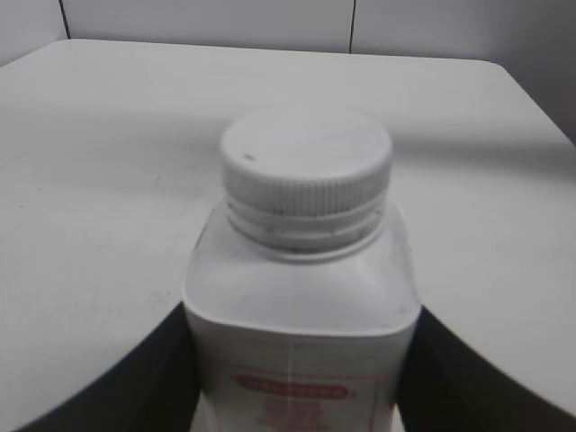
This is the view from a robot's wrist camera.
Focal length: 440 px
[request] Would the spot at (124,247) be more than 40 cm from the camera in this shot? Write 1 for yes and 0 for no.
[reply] 0
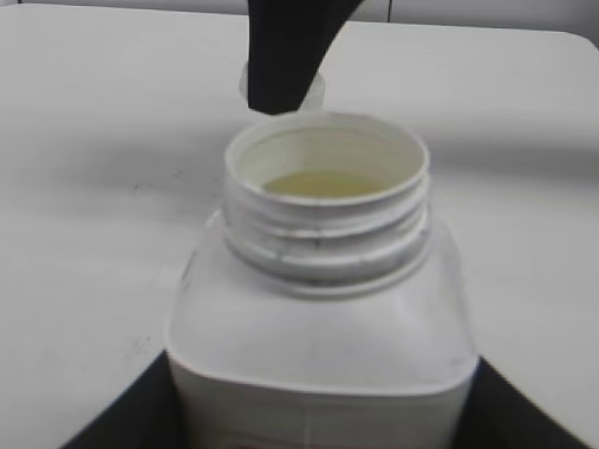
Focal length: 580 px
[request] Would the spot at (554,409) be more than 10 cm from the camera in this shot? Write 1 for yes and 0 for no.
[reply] 1
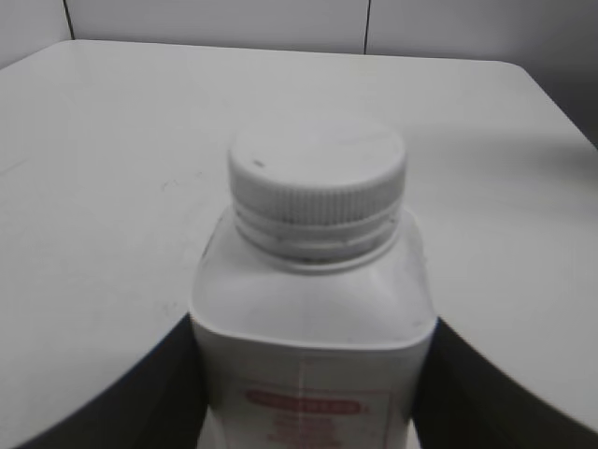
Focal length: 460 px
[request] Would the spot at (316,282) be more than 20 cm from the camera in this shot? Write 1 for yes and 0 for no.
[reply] 0
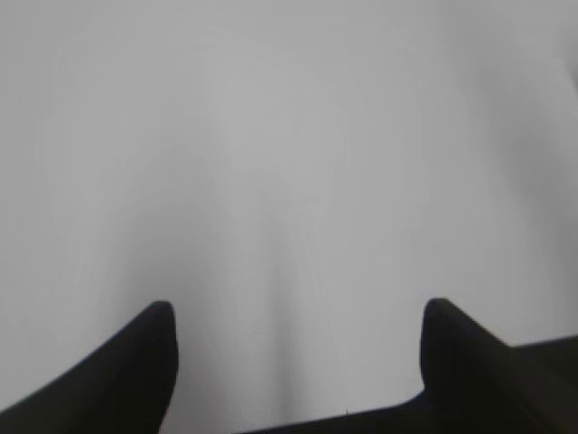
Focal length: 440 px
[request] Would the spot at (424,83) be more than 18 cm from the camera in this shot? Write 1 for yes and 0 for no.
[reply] 1
